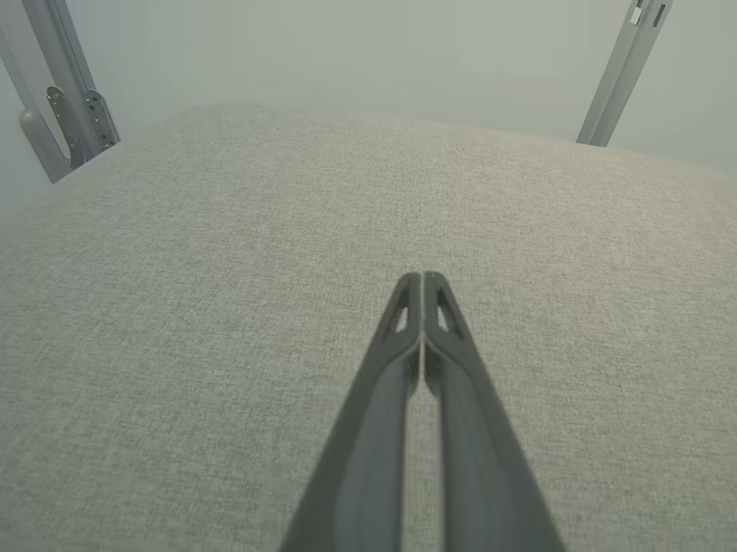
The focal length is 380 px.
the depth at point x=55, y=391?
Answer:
~16.5 centimetres.
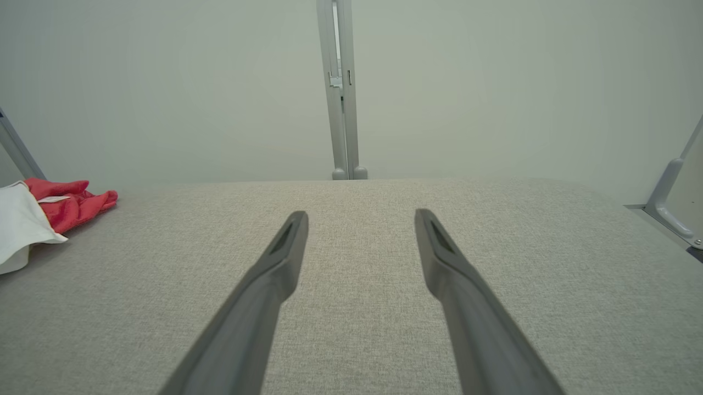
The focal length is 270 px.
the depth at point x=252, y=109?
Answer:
~67.1 centimetres.
